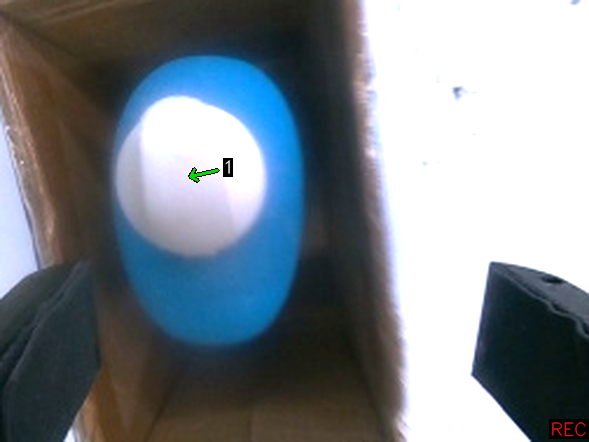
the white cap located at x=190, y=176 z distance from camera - 0.102 meters
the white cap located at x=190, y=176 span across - 0.032 meters
